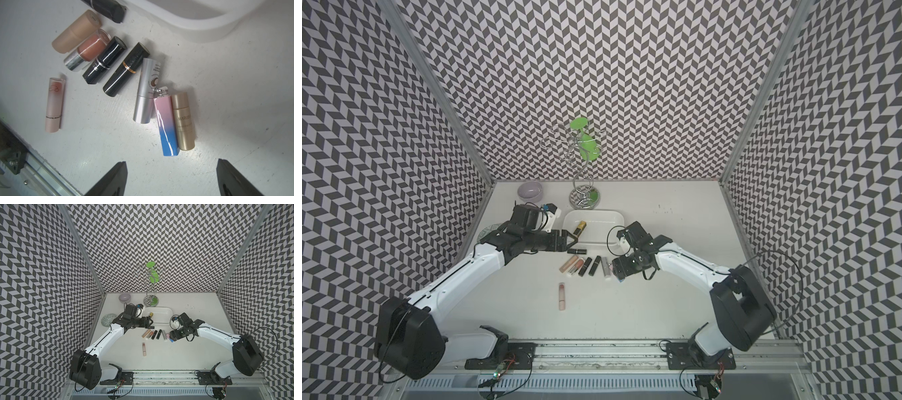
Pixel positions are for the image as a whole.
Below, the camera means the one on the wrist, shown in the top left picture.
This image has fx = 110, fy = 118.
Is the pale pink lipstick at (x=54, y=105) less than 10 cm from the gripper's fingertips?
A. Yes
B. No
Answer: B. No
